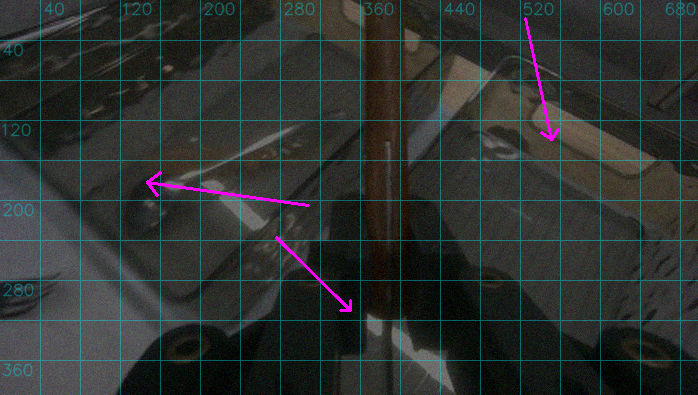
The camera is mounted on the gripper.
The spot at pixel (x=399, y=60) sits 8.9 cm from the camera.
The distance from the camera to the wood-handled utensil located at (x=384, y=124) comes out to 8.9 cm.
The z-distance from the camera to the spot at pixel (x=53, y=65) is 23.9 cm.
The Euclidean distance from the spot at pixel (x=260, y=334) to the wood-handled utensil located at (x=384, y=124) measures 5.6 cm.
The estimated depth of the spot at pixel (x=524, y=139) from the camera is 28.5 cm.
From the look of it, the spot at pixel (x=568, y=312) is 23.2 cm from the camera.
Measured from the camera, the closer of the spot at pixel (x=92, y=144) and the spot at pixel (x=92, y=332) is the spot at pixel (x=92, y=332).
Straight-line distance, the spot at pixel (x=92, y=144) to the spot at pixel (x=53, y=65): 5.5 cm.
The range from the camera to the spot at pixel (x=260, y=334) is 6.5 cm.
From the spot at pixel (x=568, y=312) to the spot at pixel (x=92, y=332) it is 29.7 cm.
